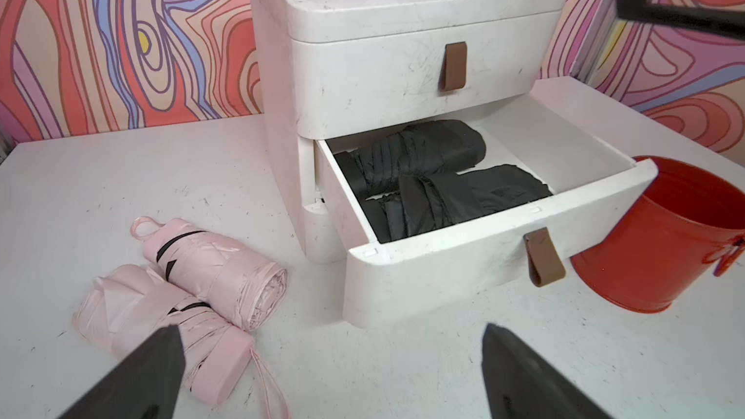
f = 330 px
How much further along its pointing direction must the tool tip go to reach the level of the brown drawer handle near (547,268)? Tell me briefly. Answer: Looks like 112 mm.
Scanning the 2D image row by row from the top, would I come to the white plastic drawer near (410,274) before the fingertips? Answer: Yes.
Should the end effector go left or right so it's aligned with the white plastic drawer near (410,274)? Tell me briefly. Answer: It's right for the white plastic drawer near (410,274).
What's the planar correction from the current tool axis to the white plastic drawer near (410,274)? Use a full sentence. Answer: The gripper should go 52 mm to the right and 67 mm down.
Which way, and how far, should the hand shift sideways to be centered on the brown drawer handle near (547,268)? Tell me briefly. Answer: From here, 154 mm to the right.
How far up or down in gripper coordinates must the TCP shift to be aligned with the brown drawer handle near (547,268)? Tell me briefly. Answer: Move the gripper 80 mm down.
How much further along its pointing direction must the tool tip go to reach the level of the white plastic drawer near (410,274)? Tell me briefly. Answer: About 94 mm along the axis.
